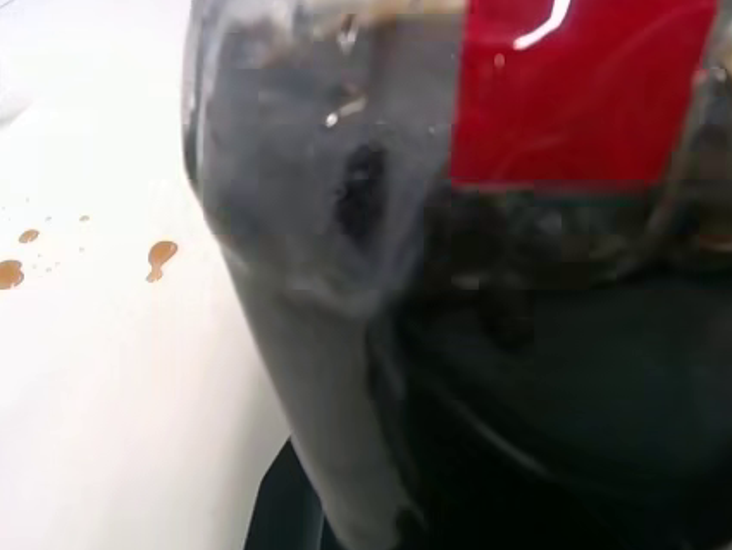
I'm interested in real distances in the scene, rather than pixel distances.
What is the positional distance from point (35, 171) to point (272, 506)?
0.780 ft

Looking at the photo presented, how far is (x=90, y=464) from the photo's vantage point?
0.535ft

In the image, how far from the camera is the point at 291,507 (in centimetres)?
7.4

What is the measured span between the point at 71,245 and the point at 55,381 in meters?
0.062

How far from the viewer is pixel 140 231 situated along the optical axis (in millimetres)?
233

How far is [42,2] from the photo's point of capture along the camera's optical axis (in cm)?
42.4

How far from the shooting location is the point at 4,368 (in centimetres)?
19.0

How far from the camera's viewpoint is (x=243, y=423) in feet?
0.554

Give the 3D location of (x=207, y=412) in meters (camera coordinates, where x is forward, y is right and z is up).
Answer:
(0.172, -0.039, -0.034)

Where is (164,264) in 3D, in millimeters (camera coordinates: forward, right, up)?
(219, -63, 3)

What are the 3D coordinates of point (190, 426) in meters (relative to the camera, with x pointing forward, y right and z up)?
(0.169, -0.042, -0.037)

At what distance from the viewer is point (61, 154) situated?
0.915ft

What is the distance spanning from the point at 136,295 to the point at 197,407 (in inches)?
2.02

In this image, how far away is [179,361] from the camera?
0.186 m

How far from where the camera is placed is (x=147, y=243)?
0.228 m

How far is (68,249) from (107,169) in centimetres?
4.9
